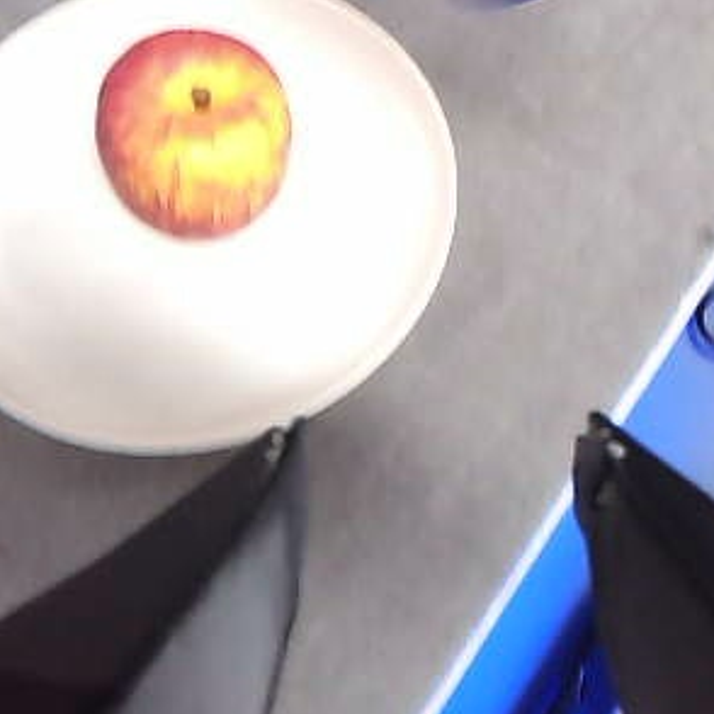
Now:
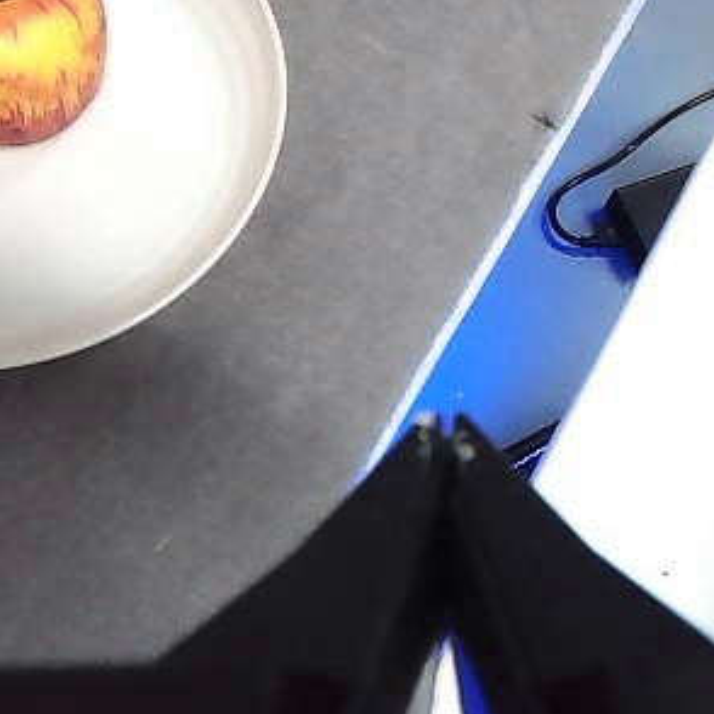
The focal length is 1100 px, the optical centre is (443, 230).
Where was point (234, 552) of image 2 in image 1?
[383, 651]
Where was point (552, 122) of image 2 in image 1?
out of view
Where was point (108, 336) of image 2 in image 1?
[277, 424]
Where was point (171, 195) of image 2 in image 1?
[341, 293]
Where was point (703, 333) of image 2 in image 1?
out of view
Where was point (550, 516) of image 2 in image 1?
on the gripper
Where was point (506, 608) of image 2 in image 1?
on the gripper
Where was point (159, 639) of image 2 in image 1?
out of view
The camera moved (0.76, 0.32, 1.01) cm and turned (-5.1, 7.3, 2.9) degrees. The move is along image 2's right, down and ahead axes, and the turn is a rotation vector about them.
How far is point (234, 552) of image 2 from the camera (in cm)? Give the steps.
In image 1: (383, 651)
Lens distortion: small
Corrected for the turn = (383, 651) rotated by (5.1, -7.3, -2.9) degrees = (263, 553)
Shift in x = 263 - 234 = 29 px
Pixels from centre = 263 - 443 = -180 px
Depth = (focal length * move right - pixels from centre * move ahead) / shift = (1100 * 0.76 - (-180) * 1.01) / 29 = (836 - (-181.8)) / 29 = 1017.8 / 29 = 35.1 cm
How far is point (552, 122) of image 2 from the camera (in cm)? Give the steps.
In image 1: out of view, so can't triangulate
Depth by eye ~ 43.0 cm
